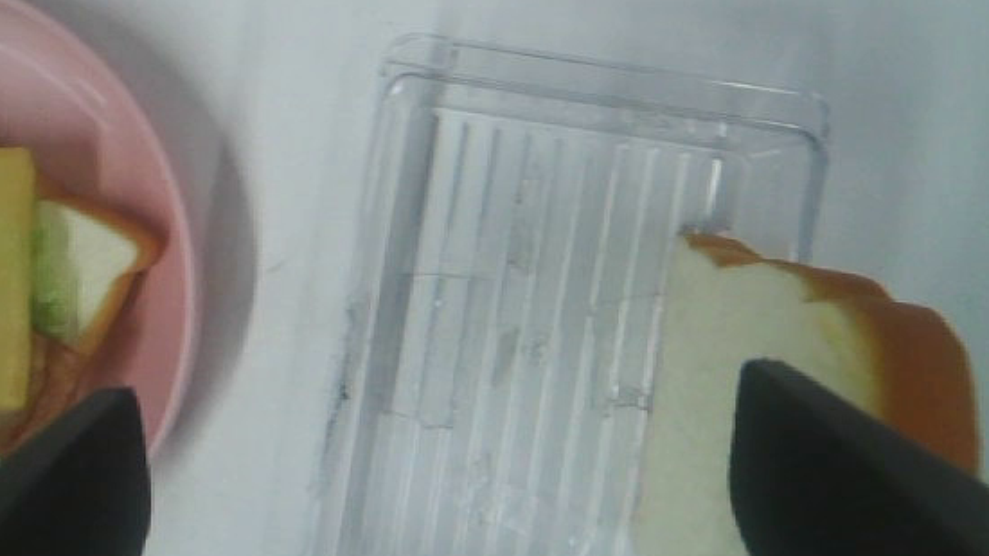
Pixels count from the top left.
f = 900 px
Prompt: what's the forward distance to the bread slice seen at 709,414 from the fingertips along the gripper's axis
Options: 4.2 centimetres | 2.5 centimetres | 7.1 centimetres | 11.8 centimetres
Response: 11.8 centimetres

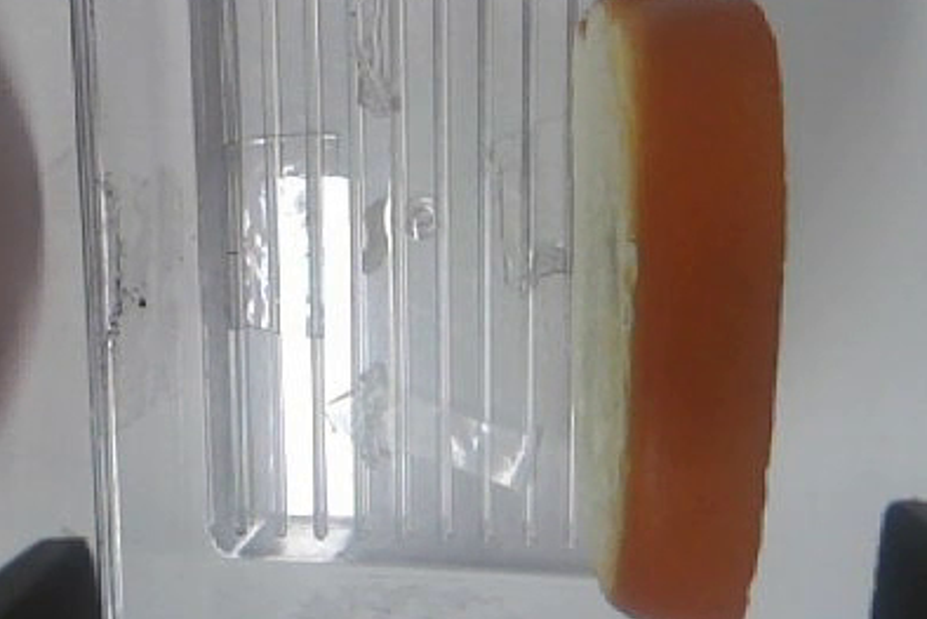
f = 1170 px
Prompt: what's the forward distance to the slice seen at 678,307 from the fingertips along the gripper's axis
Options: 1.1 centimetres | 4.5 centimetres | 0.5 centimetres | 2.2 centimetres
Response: 4.5 centimetres

